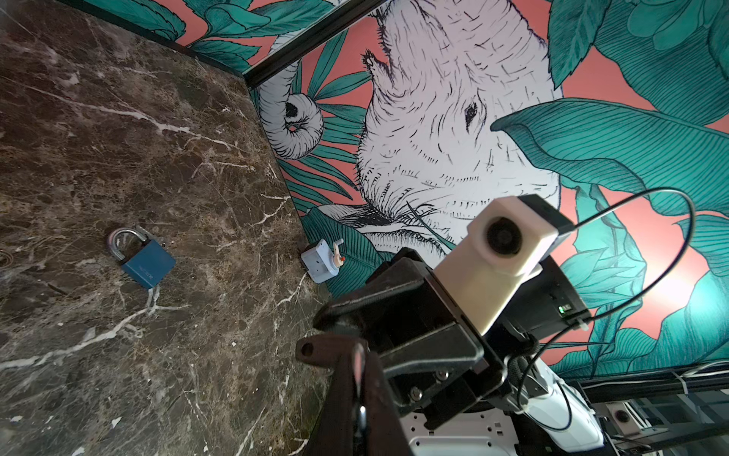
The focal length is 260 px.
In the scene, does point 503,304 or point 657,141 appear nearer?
point 503,304

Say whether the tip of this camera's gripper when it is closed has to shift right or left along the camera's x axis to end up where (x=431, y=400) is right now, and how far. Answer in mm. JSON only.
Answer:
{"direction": "right", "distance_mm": 49}

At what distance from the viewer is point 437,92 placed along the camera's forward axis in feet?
1.98

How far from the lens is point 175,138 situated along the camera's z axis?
0.41m

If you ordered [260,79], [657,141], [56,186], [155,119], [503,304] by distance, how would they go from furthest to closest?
1. [260,79]
2. [657,141]
3. [155,119]
4. [56,186]
5. [503,304]

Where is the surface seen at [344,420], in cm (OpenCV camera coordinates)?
(-0.3, 4.7, 6.3)

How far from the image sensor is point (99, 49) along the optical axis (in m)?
0.34

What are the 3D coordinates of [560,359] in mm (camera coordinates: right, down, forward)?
(526, 336, 659)

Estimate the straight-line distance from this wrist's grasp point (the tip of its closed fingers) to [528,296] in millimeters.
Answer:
178

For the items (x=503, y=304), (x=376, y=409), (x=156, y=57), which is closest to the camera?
(x=376, y=409)

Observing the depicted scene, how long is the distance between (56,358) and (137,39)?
424 millimetres

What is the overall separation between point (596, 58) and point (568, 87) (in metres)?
0.06

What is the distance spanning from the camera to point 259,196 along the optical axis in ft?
1.83

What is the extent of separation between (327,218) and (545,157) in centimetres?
54.7

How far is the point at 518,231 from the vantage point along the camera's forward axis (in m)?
0.13

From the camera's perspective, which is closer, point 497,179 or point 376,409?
point 376,409

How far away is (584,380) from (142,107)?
108.6cm

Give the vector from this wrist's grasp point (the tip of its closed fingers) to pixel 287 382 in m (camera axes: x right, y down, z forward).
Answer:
(-0.125, 0.226, 0.372)

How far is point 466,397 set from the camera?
0.510ft

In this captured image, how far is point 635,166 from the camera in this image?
52.7 cm

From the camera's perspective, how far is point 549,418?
298mm

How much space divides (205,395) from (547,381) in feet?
1.38

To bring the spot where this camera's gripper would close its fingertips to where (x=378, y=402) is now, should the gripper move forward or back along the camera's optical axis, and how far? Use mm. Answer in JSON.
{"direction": "back", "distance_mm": 25}

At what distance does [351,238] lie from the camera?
73.4cm

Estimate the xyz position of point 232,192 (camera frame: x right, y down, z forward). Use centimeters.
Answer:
(-23.7, -4.9, 48.9)

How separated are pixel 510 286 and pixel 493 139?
21.14 inches

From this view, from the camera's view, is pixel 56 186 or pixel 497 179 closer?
pixel 56 186
